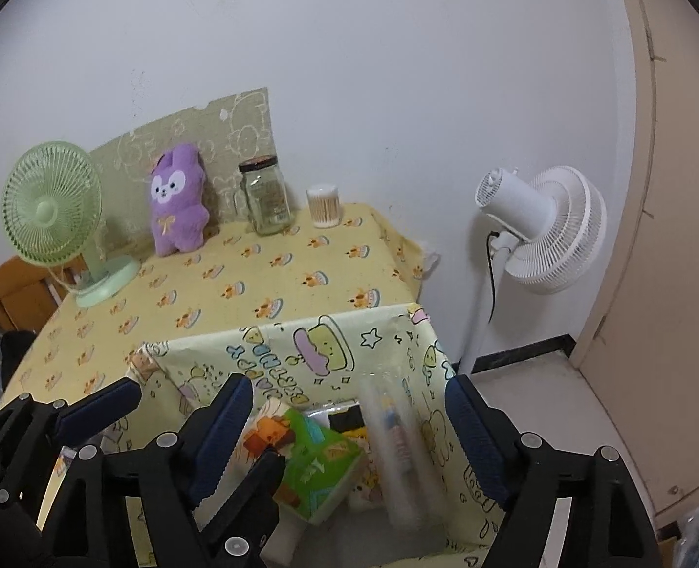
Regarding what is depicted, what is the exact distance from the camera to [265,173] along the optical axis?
48.6cm

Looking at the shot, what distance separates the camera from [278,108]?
519 mm

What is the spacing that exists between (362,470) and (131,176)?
731mm

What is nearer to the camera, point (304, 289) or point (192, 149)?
point (304, 289)

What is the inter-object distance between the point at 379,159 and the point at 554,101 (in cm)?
49.9

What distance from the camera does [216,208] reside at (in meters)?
0.613

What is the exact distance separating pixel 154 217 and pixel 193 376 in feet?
1.545

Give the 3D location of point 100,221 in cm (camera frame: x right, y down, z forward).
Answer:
(-63.5, -17.0, 56.5)

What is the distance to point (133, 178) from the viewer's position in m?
0.533

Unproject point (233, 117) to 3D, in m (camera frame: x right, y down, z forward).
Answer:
(-0.234, -0.341, 0.514)

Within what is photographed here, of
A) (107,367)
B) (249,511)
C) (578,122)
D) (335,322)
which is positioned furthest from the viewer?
(578,122)

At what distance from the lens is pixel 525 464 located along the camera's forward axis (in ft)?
0.201

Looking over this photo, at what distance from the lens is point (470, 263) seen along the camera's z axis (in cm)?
77.1

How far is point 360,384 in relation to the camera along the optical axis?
0.203m

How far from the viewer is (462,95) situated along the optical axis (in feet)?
1.731

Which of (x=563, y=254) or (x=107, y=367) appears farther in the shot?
(x=563, y=254)

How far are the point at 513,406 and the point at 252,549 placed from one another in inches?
45.66

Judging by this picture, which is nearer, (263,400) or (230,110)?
(263,400)

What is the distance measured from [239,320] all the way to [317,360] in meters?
0.192

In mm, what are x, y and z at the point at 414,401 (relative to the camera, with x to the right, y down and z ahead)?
(41, 73, 176)

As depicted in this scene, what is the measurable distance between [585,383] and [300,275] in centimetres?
125.4

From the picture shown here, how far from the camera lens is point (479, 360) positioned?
1.051 m

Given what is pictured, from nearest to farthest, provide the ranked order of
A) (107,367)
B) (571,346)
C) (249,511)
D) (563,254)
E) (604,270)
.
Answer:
(249,511), (107,367), (563,254), (604,270), (571,346)
